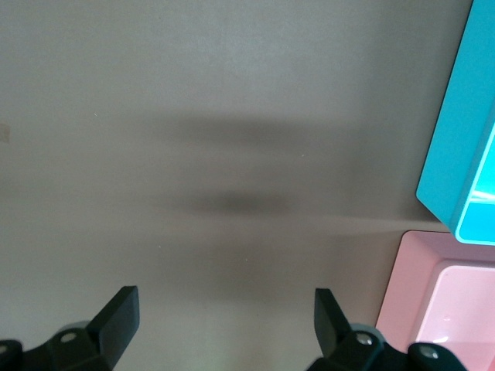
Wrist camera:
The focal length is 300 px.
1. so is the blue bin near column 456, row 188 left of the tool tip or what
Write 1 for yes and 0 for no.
0
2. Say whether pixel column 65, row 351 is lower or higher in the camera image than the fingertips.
lower
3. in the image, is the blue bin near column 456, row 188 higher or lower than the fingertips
higher
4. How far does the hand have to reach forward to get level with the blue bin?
164 millimeters
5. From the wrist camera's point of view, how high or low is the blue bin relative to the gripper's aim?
38 millimeters up
